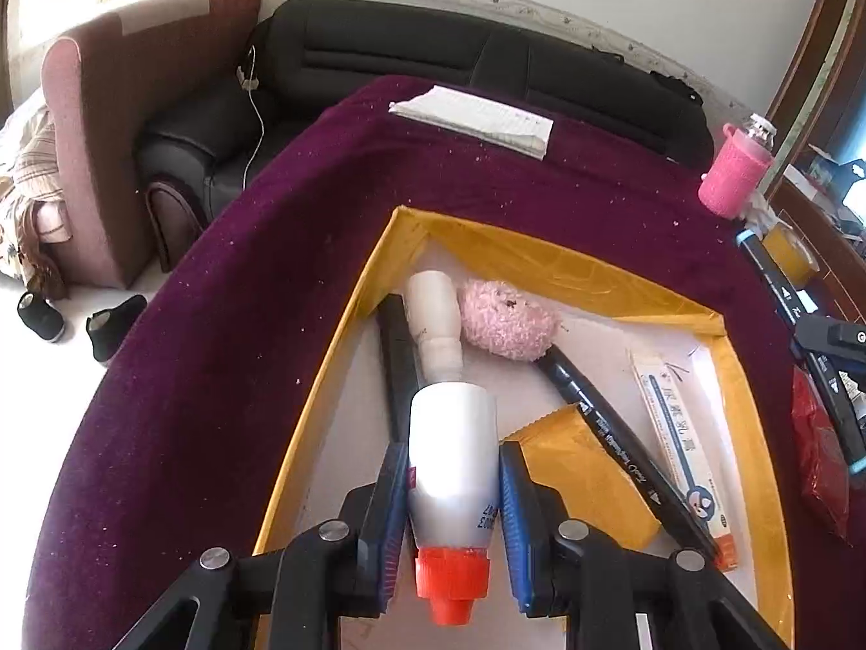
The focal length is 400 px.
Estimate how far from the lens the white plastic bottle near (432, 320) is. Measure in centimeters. The white plastic bottle near (432, 320) sits about 17.8 centimeters away.
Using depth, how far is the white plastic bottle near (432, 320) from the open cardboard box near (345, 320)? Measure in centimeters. The distance is about 4.7 centimeters.
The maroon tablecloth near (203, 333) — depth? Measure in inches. It's roughly 6.3 inches from the lens.
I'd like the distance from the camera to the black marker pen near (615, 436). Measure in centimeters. The camera is 16.6 centimeters from the black marker pen near (615, 436).
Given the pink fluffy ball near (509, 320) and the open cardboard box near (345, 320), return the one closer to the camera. The open cardboard box, I think.
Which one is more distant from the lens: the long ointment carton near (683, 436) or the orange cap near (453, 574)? That's the long ointment carton.
